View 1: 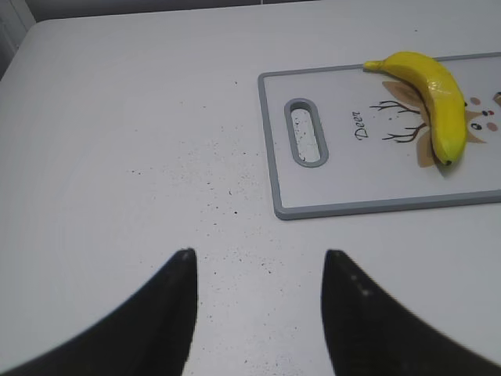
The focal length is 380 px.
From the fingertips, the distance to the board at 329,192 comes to 28.9 centimeters.
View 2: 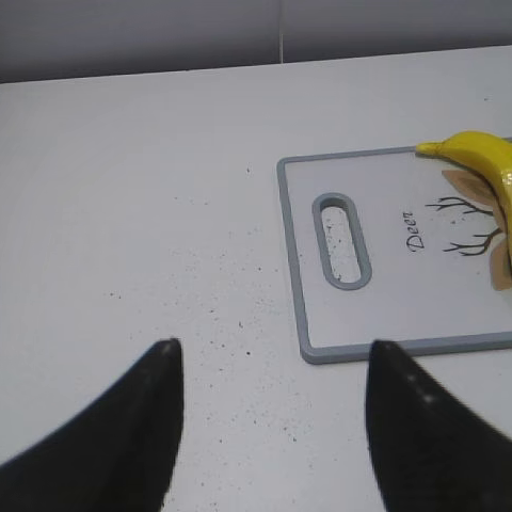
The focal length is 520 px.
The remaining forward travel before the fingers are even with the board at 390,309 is 26.8 centimeters.
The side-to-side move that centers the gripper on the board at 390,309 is 9.5 centimeters to the right.
